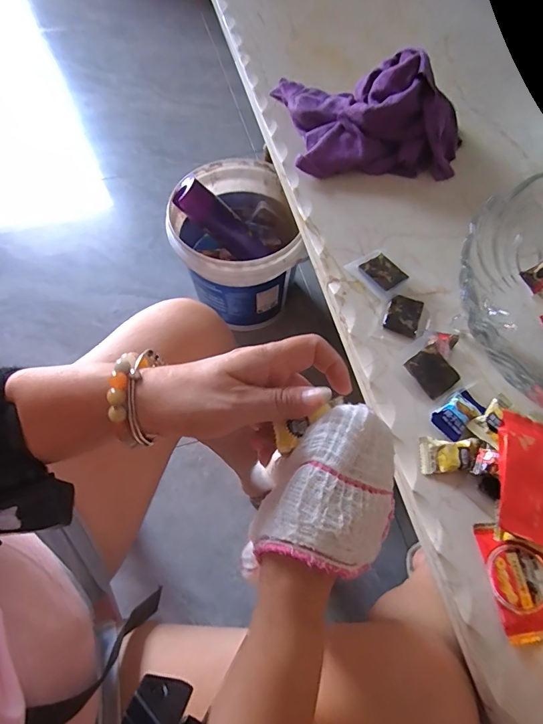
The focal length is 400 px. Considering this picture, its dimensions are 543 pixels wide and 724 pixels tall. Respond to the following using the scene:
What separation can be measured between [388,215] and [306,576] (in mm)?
384

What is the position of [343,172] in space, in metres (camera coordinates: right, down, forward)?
(0.085, -0.223, 0.470)

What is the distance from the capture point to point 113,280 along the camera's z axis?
968mm

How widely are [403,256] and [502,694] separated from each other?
374mm

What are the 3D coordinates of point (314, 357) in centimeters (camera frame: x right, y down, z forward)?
(2.8, -0.3, 26.1)

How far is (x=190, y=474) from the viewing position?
0.776 metres

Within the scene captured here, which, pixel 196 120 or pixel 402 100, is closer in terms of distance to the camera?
pixel 402 100

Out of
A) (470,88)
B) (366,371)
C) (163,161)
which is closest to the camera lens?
(366,371)

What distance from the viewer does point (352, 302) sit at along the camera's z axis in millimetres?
407

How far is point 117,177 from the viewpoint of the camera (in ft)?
3.616

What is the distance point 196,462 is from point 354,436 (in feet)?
2.055

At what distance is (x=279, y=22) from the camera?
609 millimetres

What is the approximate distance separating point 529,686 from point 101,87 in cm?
156.5

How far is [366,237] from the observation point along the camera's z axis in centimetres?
44.1

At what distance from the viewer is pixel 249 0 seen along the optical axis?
24.91 inches

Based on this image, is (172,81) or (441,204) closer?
(441,204)

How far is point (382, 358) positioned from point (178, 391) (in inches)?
8.63

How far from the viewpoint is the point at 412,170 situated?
47.4cm

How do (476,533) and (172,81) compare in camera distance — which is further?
(172,81)

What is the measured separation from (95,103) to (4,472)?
1309 millimetres

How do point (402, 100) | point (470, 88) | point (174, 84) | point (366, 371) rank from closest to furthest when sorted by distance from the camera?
point (366, 371) < point (402, 100) < point (470, 88) < point (174, 84)

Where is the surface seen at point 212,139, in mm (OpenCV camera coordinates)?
(-168, -632, 1136)

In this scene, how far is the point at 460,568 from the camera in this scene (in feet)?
1.021
